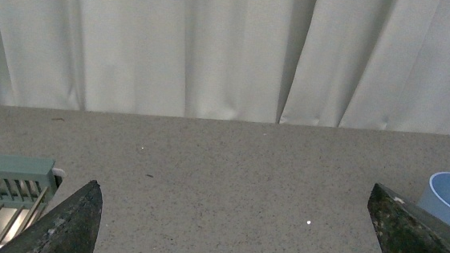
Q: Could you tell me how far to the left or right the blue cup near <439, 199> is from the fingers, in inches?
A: right 10.1 inches
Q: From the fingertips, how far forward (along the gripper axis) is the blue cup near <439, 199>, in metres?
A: 0.192 metres
